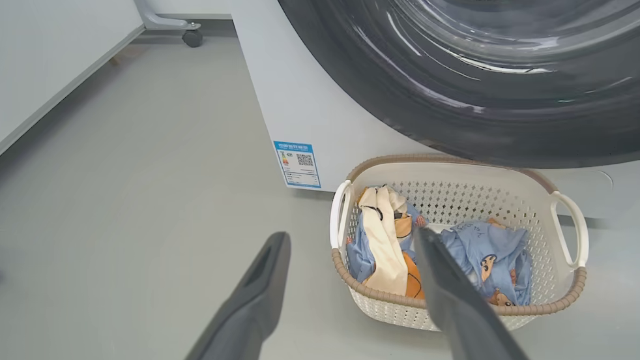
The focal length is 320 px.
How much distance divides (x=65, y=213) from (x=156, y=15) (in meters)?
0.725

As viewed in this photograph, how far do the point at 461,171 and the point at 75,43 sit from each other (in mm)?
985

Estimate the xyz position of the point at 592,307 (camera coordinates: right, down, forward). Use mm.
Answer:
(394, 184, 415)

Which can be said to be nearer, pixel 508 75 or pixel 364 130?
pixel 508 75

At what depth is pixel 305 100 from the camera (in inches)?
17.84

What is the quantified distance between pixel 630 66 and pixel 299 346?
1.636 ft

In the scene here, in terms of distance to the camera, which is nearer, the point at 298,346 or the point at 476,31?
the point at 476,31

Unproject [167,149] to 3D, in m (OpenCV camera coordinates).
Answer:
(-0.346, -0.069, 0.756)

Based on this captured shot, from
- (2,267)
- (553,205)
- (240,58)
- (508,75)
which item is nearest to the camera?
(508,75)

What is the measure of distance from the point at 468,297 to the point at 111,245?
66.5cm

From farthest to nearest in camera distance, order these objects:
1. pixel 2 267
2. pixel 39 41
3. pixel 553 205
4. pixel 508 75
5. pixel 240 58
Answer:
1. pixel 240 58
2. pixel 39 41
3. pixel 2 267
4. pixel 553 205
5. pixel 508 75

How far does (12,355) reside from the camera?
47.0 centimetres

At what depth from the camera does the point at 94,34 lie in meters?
0.913

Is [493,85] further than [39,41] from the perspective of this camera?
No

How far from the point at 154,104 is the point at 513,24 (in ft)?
2.774

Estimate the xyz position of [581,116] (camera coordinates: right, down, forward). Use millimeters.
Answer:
(281, -70, 325)

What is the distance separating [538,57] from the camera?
1.052 ft

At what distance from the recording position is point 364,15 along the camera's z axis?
0.343 metres

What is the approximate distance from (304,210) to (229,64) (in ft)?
1.999

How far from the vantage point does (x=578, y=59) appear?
11.88 inches

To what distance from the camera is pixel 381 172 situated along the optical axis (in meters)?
0.470

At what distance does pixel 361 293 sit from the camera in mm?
334

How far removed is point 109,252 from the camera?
0.578 m
